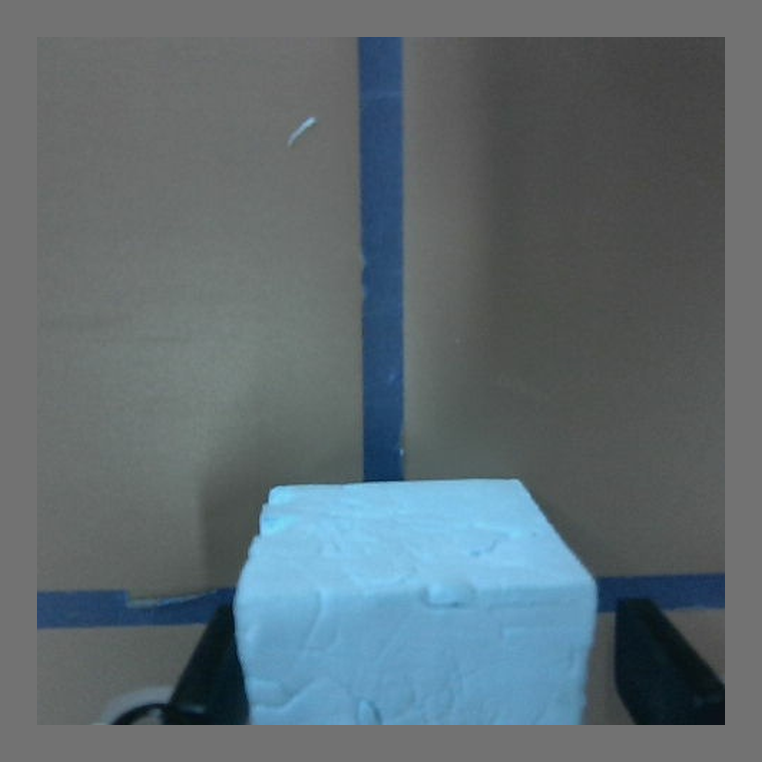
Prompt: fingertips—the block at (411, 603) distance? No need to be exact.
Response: About 2 inches

